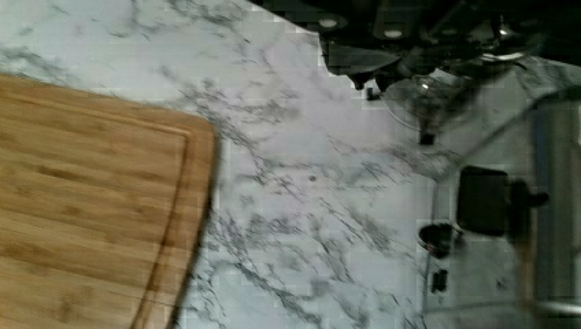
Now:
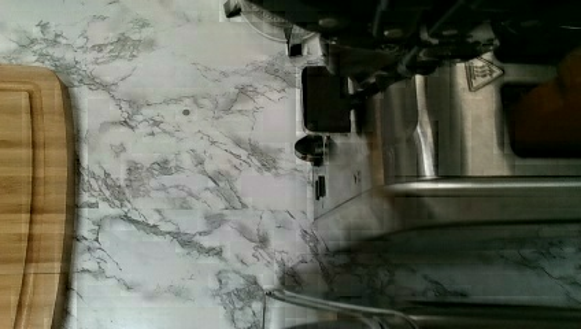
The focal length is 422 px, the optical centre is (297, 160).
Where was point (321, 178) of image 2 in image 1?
[443, 273]
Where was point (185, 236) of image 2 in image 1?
[289, 297]
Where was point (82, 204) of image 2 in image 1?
[204, 245]
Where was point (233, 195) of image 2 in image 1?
[341, 266]
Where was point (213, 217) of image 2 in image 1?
[318, 284]
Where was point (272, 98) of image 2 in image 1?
[395, 179]
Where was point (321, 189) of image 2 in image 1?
[441, 284]
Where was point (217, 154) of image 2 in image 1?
[333, 223]
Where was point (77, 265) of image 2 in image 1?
[187, 301]
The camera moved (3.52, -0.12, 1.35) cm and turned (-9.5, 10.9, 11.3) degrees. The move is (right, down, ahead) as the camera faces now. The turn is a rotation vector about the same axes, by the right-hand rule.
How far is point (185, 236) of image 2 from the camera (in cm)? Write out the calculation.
Same point in image 1: (289, 297)
Lens distortion: small
With the camera's turn undone = (289, 297) rotated by (9.5, -10.9, -11.3) degrees = (230, 232)
Disparity in x = 230 - 185 = 45 px
Pixels from centre = 230 - 297 = -67 px
Depth = (focal length * move right - pixels from centre * move ahead) / disparity = (422 * 3.52 - (-67) * 1.35) / 45 = (1485.44 - (-90.45)) / 45 = 1575.89 / 45 = 35.0 cm
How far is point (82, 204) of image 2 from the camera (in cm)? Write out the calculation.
Same point in image 1: (204, 245)
Lens distortion: small
With the camera's turn undone = (204, 245) rotated by (9.5, -10.9, -11.3) degrees = (131, 202)
Disparity in x = 131 - 82 = 49 px
Pixels from centre = 131 - 297 = -166 px
Depth = (focal length * move right - pixels from centre * move ahead) / disparity = (422 * 3.52 - (-166) * 1.35) / 49 = (1485.44 - (-224.1)) / 49 = 1709.54 / 49 = 34.9 cm
